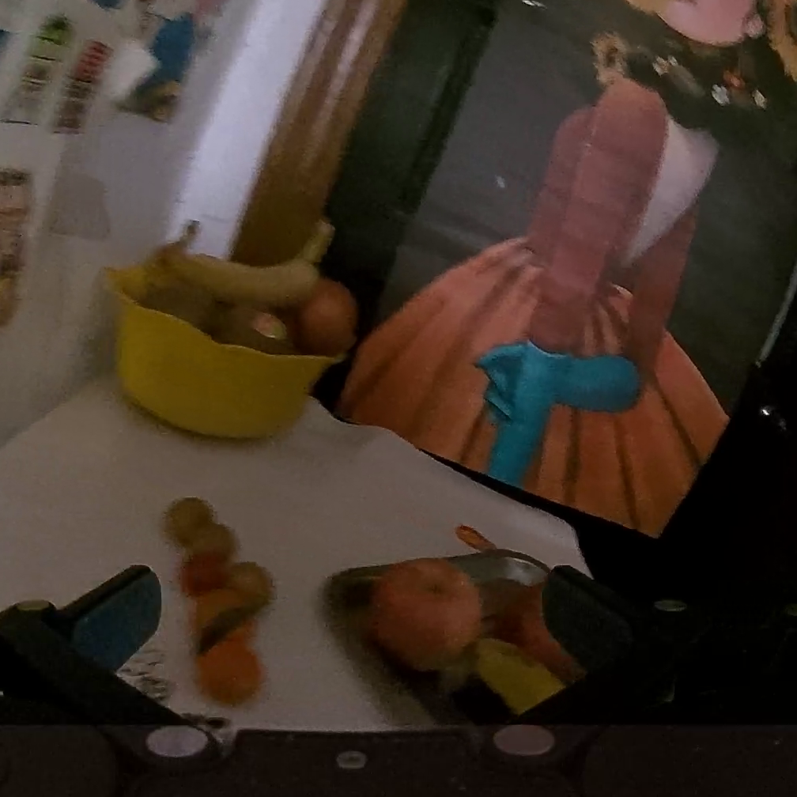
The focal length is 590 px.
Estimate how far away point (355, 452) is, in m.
0.573
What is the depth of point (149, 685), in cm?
24.4
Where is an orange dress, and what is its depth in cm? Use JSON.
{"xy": [562, 288], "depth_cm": 79.1}
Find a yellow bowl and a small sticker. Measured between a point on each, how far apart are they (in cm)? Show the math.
Yellow bowl: at (210, 388), depth: about 43.5 cm
Small sticker: at (78, 92), depth: about 29.1 cm
Offset across the image: about 18.6 cm
Depth offset = 43.5 - 29.1 = 14.4 cm
Distance = sqrt(offset across the image^2 + depth offset^2) = sqrt(18.6^2 + 14.4^2) = 23.5 cm
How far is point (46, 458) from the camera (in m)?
0.367
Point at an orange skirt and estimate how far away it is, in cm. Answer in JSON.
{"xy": [628, 467], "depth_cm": 88.1}
